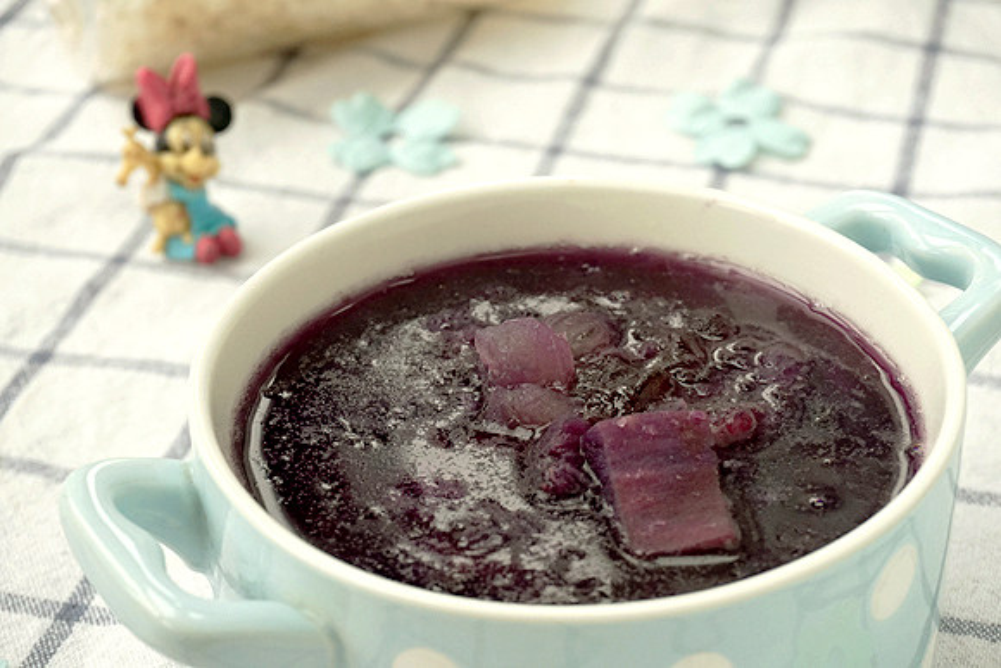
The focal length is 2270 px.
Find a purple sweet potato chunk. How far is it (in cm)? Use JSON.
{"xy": [663, 482], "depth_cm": 34.1}
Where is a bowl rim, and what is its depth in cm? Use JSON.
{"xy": [568, 611], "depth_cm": 31.2}
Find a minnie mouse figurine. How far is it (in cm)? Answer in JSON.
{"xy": [180, 163], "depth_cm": 50.9}
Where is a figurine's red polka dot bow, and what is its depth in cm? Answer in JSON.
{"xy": [169, 94], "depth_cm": 51.0}
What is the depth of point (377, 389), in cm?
37.2
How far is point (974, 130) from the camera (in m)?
0.554
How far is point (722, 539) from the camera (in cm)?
33.5
